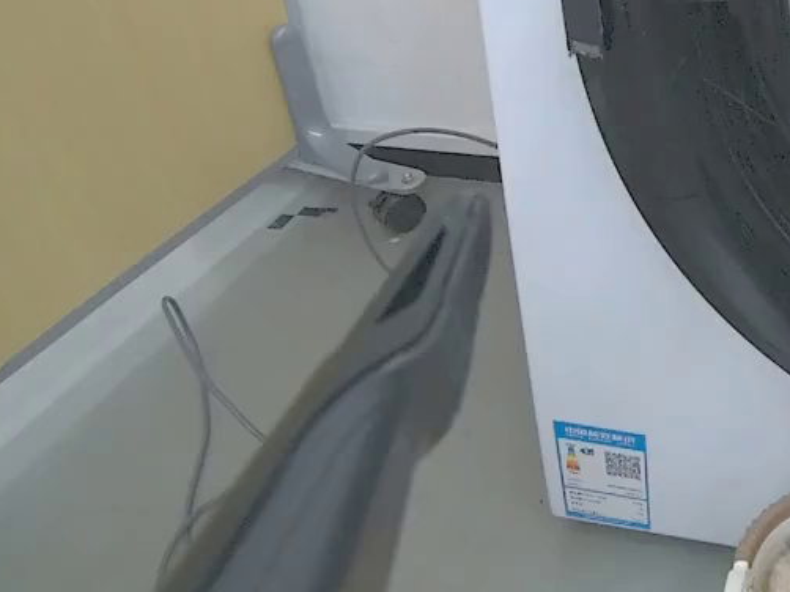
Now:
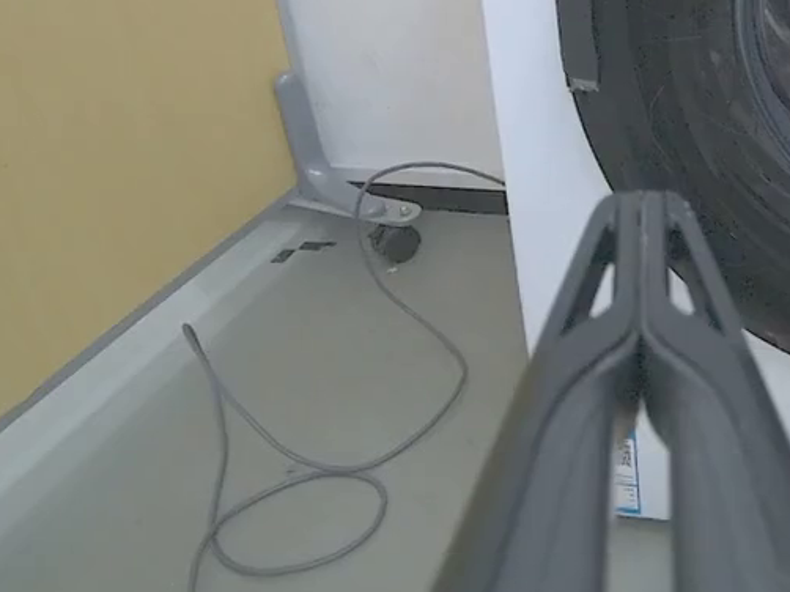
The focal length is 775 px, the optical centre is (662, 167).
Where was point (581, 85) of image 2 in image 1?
[583, 50]
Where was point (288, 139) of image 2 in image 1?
[286, 97]
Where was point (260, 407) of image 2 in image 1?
[246, 384]
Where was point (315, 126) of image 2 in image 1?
[315, 84]
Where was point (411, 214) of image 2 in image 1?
[415, 182]
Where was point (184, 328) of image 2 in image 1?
[166, 301]
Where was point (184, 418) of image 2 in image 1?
[167, 393]
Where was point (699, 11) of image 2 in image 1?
out of view
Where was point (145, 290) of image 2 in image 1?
[128, 257]
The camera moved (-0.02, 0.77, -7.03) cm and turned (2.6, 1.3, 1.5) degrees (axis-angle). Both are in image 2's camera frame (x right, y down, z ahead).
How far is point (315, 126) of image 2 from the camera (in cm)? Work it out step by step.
In image 1: (315, 84)
Lens distortion: small
With the camera's turn undone = (315, 84) rotated by (-2.6, -1.3, -1.5) degrees = (293, 128)
Disparity in x = 293 - 315 = -22 px
Pixels from centre = 293 - 662 = -369 px
Depth = (focal length · move right - pixels from centre · move ahead) / disparity = (775 · (-0.02) - (-369) · (-7.03)) / (-22) = (-15.5 - 2594.07) / (-22) = -2609.57 / (-22) = 118.6 cm
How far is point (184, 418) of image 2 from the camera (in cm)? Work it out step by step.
In image 1: (167, 393)
Lens distortion: small
With the camera's turn undone = (167, 393) rotated by (-2.6, -1.3, -1.5) degrees = (141, 449)
Disparity in x = 141 - 184 = -43 px
Pixels from centre = 141 - 662 = -521 px
Depth = (focal length · move right - pixels from centre · move ahead) / disparity = (775 · (-0.02) - (-521) · (-7.03)) / (-43) = (-15.5 - 3662.63) / (-43) = -3678.13 / (-43) = 85.5 cm
